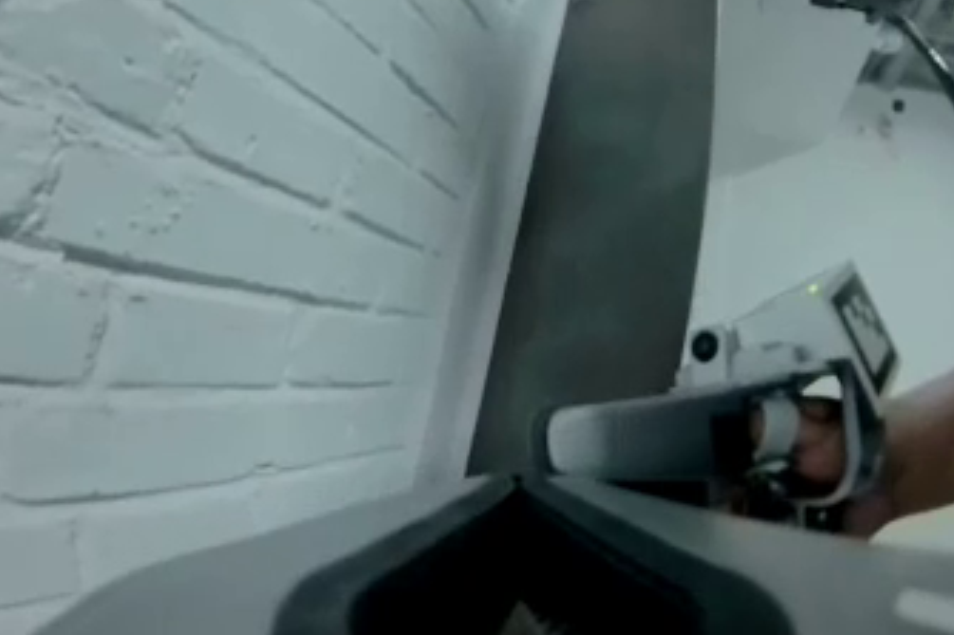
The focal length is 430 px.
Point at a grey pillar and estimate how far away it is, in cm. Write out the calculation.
Location: (610, 115)
Opposite edges: (543, 120), (708, 155)
Span in the image = sqrt((708 - 543)^2 + (155 - 120)^2) = 169 px
True span: about 20.4 cm
Depth = focal length * true span / span in the image = 430 * 20.4 / 169 = 51.9 cm
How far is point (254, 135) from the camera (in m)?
0.232
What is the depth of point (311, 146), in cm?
27.0
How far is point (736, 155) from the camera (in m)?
3.274
